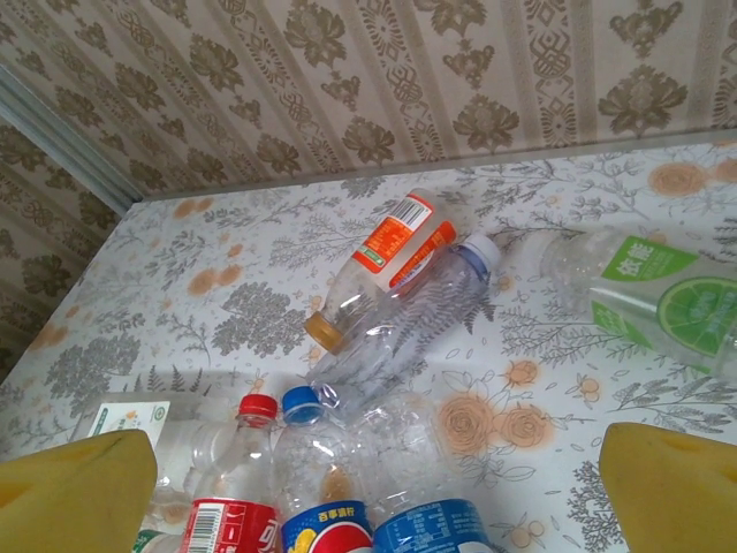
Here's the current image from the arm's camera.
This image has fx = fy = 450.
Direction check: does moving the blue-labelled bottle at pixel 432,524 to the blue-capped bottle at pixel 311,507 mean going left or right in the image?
left
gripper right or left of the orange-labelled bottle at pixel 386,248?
left
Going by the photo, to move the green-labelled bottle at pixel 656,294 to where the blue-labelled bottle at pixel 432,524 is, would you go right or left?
left
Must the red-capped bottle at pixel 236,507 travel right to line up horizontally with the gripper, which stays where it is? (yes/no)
Yes
